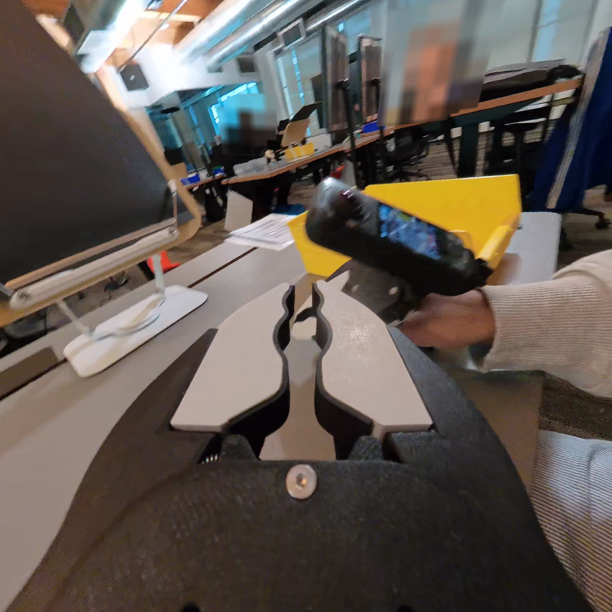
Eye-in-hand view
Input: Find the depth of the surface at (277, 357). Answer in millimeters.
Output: Depth: 83 mm.
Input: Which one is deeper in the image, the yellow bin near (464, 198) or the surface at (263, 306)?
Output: The yellow bin near (464, 198) lies farther out.
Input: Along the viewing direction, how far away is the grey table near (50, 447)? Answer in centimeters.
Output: Maybe 28.7 cm.
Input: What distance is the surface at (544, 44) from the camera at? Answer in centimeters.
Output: Roughly 436.4 cm from the viewpoint.
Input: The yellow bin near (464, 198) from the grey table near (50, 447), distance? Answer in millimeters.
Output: Around 650 mm, point to point.
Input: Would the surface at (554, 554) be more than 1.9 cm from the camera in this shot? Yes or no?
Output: Yes
